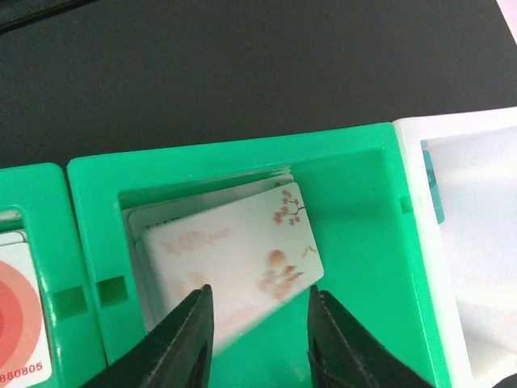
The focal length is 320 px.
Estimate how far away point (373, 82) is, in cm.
24.1
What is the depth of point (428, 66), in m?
0.27
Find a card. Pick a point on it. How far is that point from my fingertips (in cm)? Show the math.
Where the fingertips would meet: at (261, 306), depth ≈ 9.6 cm
Card: at (250, 246), depth ≈ 15.5 cm
Forward = object depth - fingertip depth = 15.5 - 9.6 = 5.9 cm
Right of the fingertips ≈ -0.5 cm
Down from the fingertips ≈ -0.9 cm
Straight-line distance = sqrt(forward^2 + right^2 + down^2) = sqrt(5.9^2 + (-0.5)^2 + (-0.9)^2) = 6.0 cm
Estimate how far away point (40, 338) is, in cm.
11.9
